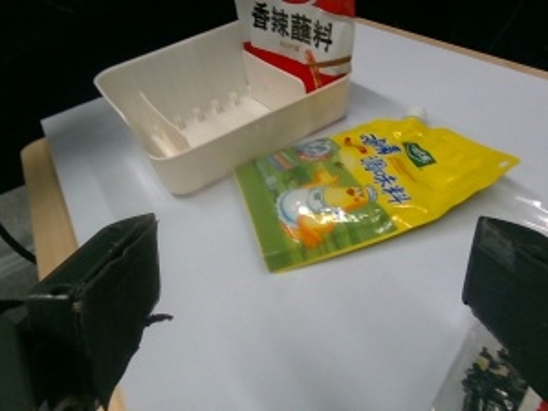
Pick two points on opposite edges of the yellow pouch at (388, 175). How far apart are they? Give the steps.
Real span ≈ 19.5 cm
Edges: (254, 220), (480, 145)
Apparent span = √((480 - 254)² + (220 - 145)²) = 238 px
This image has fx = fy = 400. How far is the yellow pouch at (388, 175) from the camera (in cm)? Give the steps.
Distance = focal length × real span / apparent span = 400 × 19.5 / 238 = 32.8 cm
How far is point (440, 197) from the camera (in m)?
0.302
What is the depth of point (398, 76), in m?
0.480
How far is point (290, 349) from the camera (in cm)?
24.8
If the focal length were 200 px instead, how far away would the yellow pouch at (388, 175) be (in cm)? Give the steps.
Distance = focal length × real span / apparent span = 200 × 19.5 / 238 = 16.4 cm
